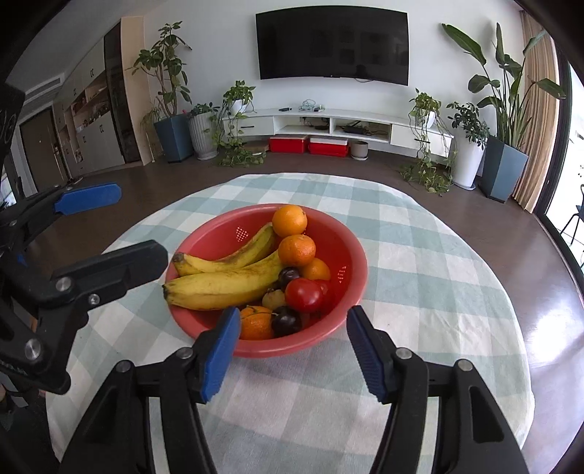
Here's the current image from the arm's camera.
Q: dist the red tomato at [304, 295] to the red bowl at [350, 255]?
(A) 0.14 metres (B) 0.07 metres
A: (B) 0.07 metres
Q: i need the depth for the red tomato at [304, 295]
(A) 0.03 metres (B) 0.17 metres (C) 0.06 metres (D) 0.10 metres
A: (B) 0.17 metres
Q: From this vantage point, how far off is the orange at [289, 221]?
(A) 0.34 metres (B) 0.49 metres (C) 0.17 metres (D) 0.24 metres
A: (D) 0.24 metres
Q: How far off is the point at [142, 202] from whoever took this picture?
(A) 0.73 metres (B) 1.55 metres
A: (B) 1.55 metres
Q: Is the distance from the camera to the point at [279, 377] greater than the distance to the red bowl at [350, 255]?
(A) Yes (B) No
A: (B) No
Q: What's the depth of the point at [278, 84] in this frame?
(A) 6.77 metres (B) 0.84 metres (C) 1.68 metres (D) 3.37 metres
A: (C) 1.68 metres
Q: Tell me which of the point at [465, 141] and the point at [444, 263] is more distant from the lens.
(A) the point at [444, 263] (B) the point at [465, 141]
A: (B) the point at [465, 141]
